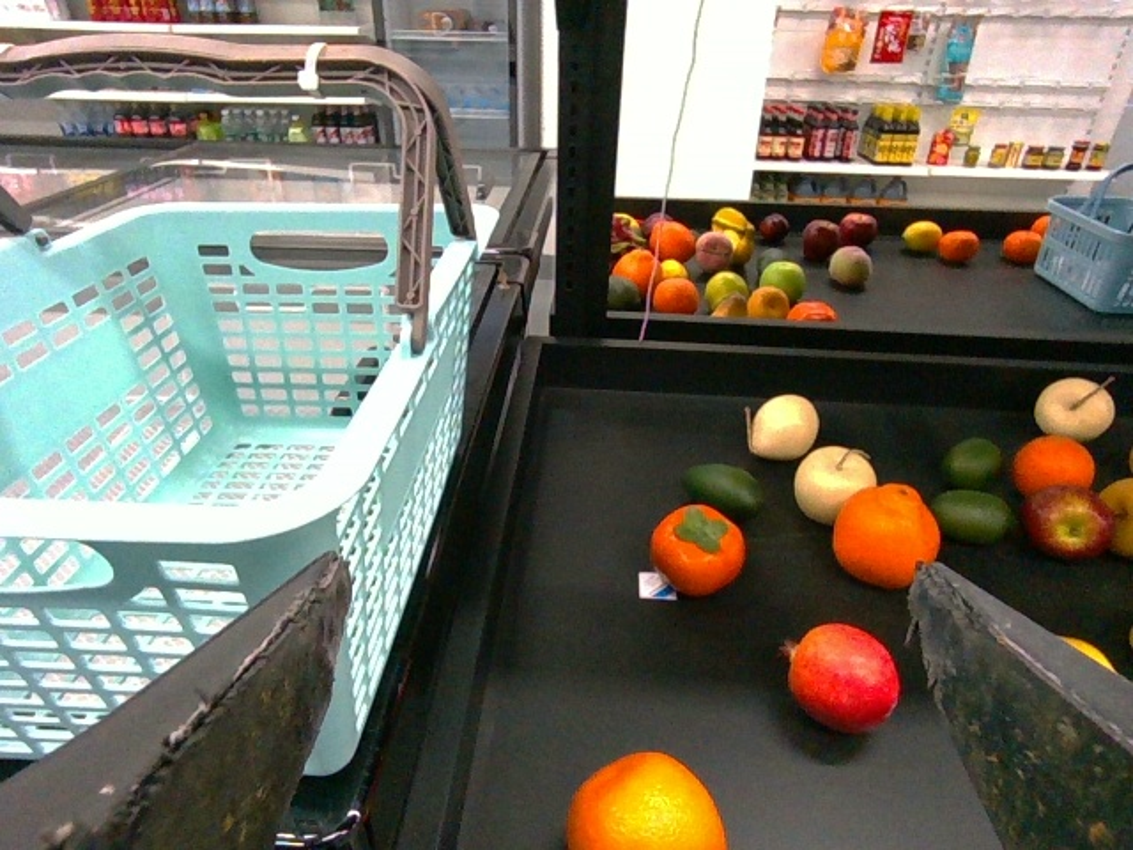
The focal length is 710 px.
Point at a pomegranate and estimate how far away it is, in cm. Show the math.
Location: (843, 675)
Endpoints: (796, 704), (889, 652)
Span in the image = sqrt((889 - 796)^2 + (704 - 652)^2) = 107 px
Physical span: about 8.0 cm
Distance = focal length * physical span / span in the image = 710 * 8.0 / 107 = 53.1 cm
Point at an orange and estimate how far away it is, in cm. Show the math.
Location: (645, 808)
Endpoints: (572, 800), (714, 800)
Span in the image = 714 - 572 = 142 px
Physical span: about 9.0 cm
Distance = focal length * physical span / span in the image = 710 * 9.0 / 142 = 45.0 cm
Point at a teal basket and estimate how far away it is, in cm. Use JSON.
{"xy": [211, 443], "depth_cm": 57.1}
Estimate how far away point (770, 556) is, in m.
0.723
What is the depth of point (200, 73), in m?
0.292
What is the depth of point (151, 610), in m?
0.238
